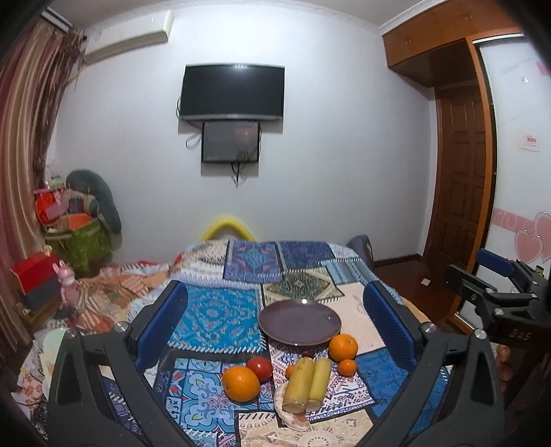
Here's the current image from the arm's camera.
depth of the spot at pixel (x=282, y=206) -> 1.59m.
Need depth of the spot at pixel (x=131, y=152) from the camera. -> 1.25m.
depth from camera for the spot at pixel (x=218, y=112) -> 1.25m.
